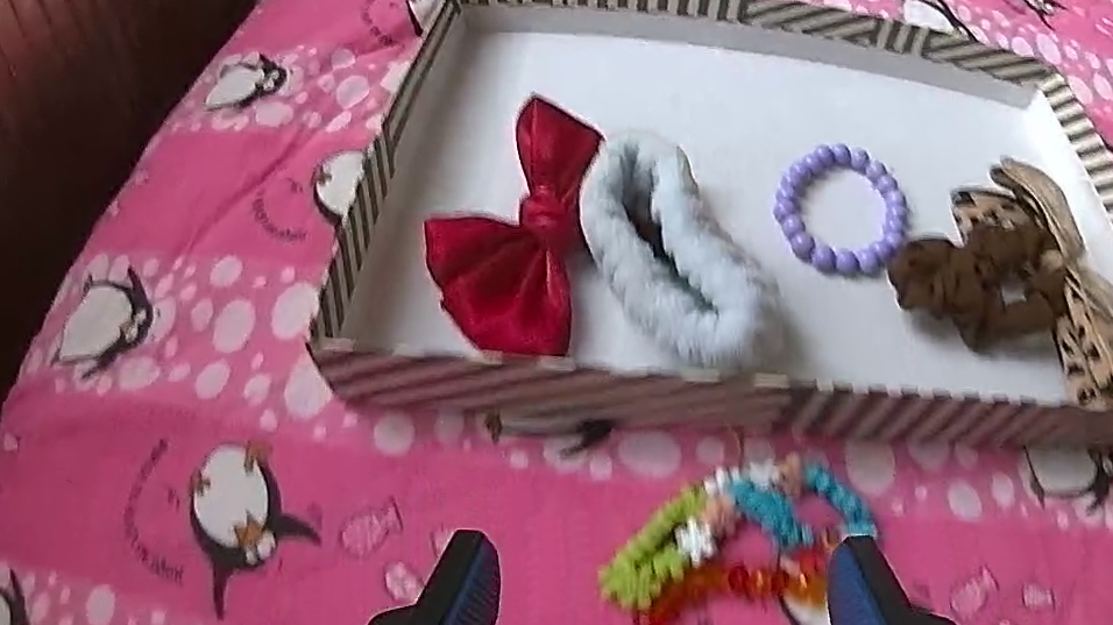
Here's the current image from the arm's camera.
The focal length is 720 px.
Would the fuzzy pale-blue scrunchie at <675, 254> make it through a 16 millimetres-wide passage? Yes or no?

No

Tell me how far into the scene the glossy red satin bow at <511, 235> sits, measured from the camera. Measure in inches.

9.5 inches

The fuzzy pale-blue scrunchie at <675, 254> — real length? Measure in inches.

3.2 inches

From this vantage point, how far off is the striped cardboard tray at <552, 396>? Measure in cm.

21.4 centimetres

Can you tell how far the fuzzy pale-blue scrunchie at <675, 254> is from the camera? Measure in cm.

21.5 centimetres

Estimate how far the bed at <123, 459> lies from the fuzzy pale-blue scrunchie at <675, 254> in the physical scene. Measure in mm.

204 millimetres

